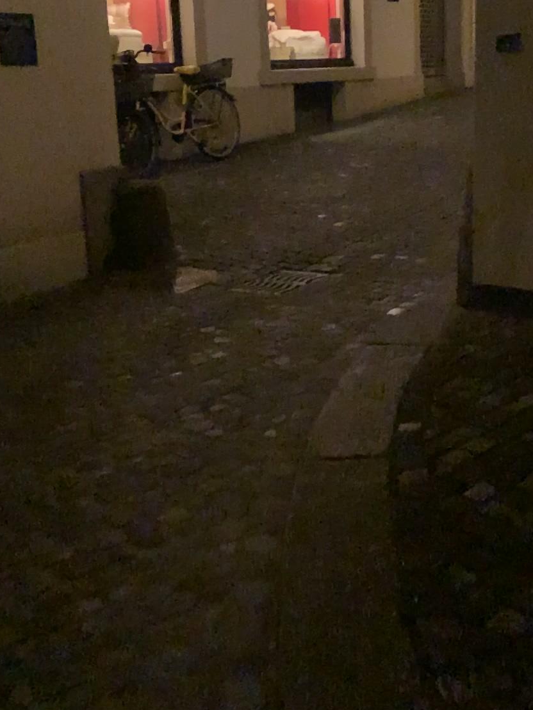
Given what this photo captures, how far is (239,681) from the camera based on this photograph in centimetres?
226

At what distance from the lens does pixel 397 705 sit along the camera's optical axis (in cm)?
198

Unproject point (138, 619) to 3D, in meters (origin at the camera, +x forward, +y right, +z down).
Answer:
(2.50, -0.31, 0.63)

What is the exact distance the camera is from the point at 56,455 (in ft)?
11.6

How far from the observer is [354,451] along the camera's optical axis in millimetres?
3203

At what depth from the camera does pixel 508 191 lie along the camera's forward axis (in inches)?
172

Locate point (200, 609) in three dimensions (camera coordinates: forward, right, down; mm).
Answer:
(2532, -161, 619)

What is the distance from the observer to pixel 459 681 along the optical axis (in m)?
2.04

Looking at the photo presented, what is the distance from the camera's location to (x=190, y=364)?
437 centimetres

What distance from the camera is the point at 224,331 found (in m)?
4.81

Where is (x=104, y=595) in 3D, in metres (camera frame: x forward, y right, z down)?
(2.62, -0.41, 0.60)

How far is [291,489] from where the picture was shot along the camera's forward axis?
3.07 metres
